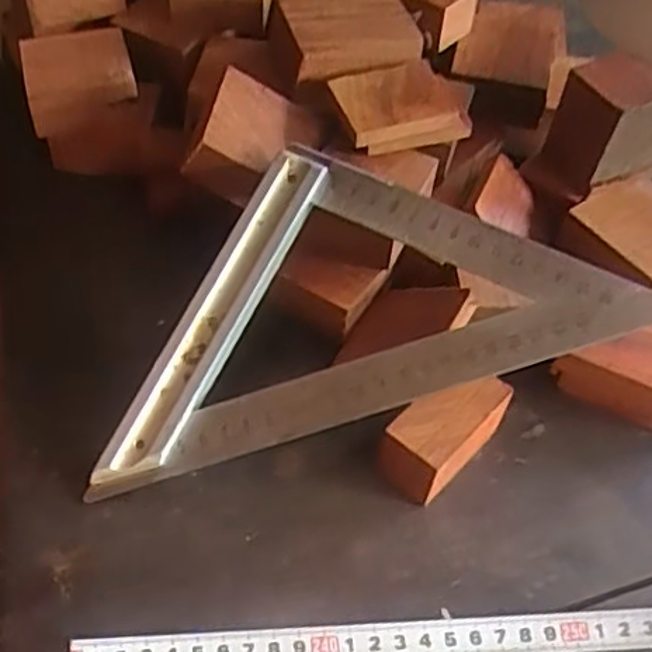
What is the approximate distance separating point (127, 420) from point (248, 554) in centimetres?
7.9

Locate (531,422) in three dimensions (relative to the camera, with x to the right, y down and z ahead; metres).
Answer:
(0.096, 0.045, 0.388)

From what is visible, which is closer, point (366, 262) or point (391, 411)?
point (391, 411)

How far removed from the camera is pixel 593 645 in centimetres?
32.6

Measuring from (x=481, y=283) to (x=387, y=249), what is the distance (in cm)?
4.6

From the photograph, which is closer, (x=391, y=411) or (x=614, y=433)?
(x=391, y=411)

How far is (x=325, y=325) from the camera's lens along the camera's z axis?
39.2 cm

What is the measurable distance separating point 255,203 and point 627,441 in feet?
0.670

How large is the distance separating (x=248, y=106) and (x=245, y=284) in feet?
0.317

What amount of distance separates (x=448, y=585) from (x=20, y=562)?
180 millimetres

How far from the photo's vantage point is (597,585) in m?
0.342

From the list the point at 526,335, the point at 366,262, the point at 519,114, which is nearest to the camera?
the point at 526,335

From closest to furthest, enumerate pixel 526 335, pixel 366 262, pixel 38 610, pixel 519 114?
pixel 38 610 → pixel 526 335 → pixel 366 262 → pixel 519 114

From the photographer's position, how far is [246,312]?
371 mm

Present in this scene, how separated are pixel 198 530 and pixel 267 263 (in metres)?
0.125

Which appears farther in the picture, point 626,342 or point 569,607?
point 626,342

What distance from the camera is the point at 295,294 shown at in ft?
1.292

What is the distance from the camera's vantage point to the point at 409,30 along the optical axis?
43.0cm

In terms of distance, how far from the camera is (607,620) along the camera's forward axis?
1.085 feet

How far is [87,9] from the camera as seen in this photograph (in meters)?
0.479

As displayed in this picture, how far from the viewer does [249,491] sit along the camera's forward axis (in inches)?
14.11

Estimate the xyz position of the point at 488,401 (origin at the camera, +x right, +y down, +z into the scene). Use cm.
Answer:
(6.9, 3.2, 35.1)

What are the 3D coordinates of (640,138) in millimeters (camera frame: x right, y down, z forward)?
(156, -93, 426)
